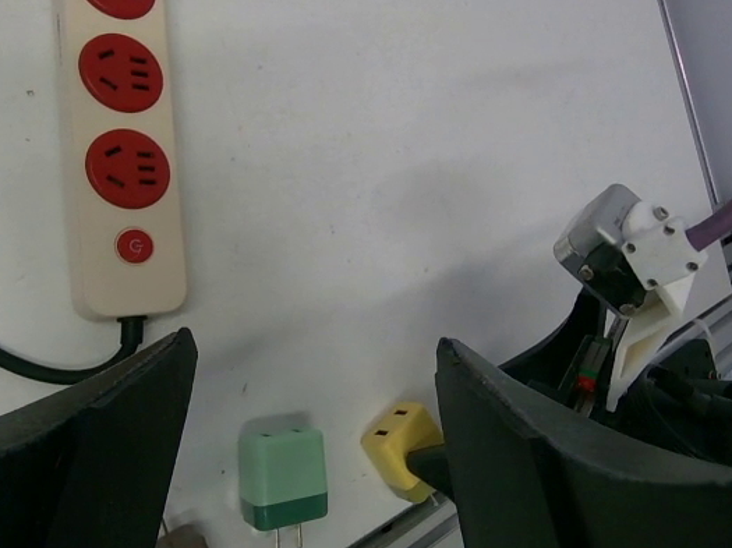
1. If this photo were mirrored horizontally, on which side of the round red button located at (134, 243) would the gripper appear, left or right?
1. left
2. right
1
2. If this photo were rotated a quarter turn clockwise, which part would the round red button located at (134, 243) end up in, bottom or top?
1. bottom
2. top
2
3. Scanning the photo from top to bottom, do you reach the power strip located at (122, 180) before the yellow plug located at (407, 428)?
1. yes
2. no
1
4. To check whether a tray fits between them, you run a ruler from the yellow plug located at (407, 428) toward the power strip located at (122, 180). Which way in the picture does it point, left or right?
1. left
2. right
1
5. Suppose the picture is rotated 270 degrees counterclockwise. Is the power strip located at (122, 180) then in the bottom or top half?
1. bottom
2. top
2
